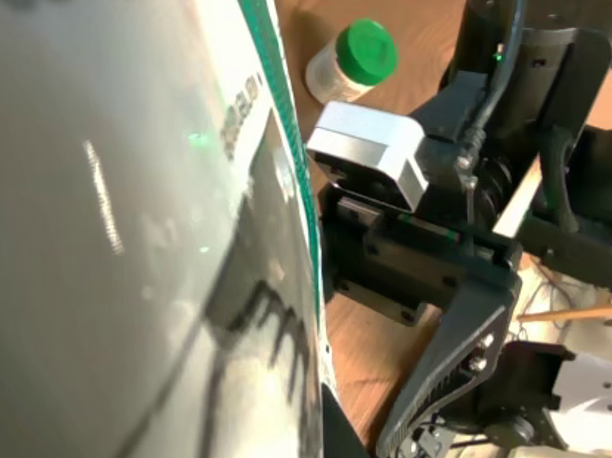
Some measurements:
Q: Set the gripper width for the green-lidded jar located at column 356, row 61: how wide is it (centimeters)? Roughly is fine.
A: Around 7 centimeters across.
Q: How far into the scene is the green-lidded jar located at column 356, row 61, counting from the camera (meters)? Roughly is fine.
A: The green-lidded jar located at column 356, row 61 sits about 0.50 meters away.
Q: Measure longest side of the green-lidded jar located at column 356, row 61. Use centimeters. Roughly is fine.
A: 11 centimeters.
